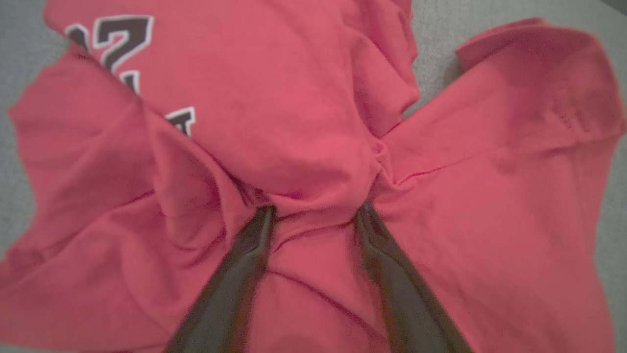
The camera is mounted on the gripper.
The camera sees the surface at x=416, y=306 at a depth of 6 cm.
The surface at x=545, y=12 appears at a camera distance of 14 cm.
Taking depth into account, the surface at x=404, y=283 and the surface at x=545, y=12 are 20 cm apart.
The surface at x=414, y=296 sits 6 cm from the camera.
